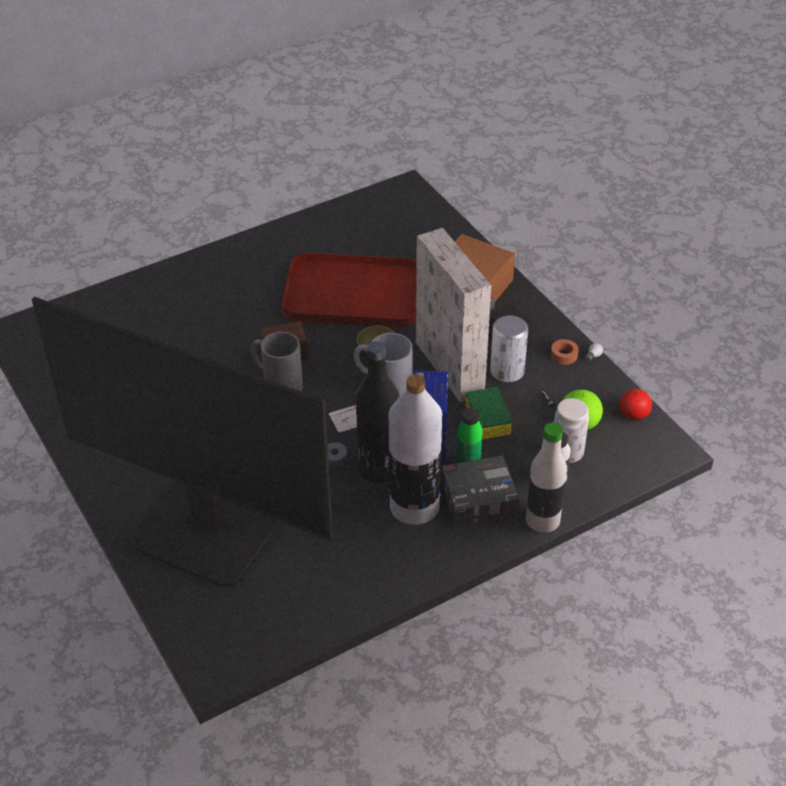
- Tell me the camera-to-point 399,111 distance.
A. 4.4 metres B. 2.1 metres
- A
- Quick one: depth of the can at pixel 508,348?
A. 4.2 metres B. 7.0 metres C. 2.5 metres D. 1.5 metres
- C
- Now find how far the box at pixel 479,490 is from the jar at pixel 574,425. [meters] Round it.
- 0.2 metres
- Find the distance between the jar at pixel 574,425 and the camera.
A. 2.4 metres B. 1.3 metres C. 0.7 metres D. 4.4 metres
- A
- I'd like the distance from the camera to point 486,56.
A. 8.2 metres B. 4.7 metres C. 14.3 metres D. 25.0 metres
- B
